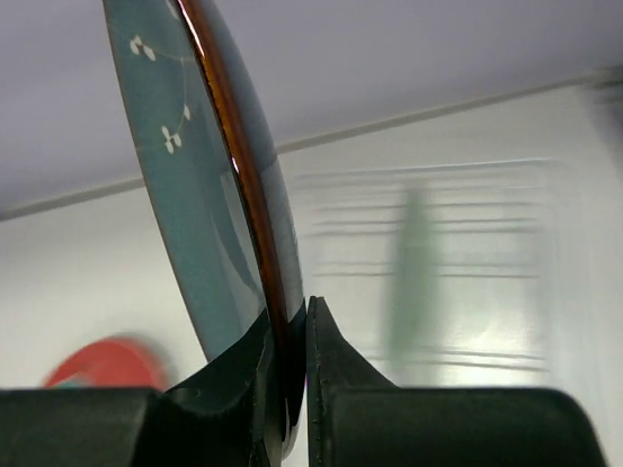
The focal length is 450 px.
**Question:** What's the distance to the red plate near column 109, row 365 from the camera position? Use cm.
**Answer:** 58.2 centimeters

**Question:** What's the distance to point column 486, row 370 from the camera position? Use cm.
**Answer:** 48.0 centimeters

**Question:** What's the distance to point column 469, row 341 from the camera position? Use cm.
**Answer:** 50.1 centimeters

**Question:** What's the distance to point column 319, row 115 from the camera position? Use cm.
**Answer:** 72.1 centimeters

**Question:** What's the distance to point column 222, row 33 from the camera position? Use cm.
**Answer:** 10.7 centimeters

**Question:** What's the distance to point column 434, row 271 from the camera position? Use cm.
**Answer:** 55.5 centimeters

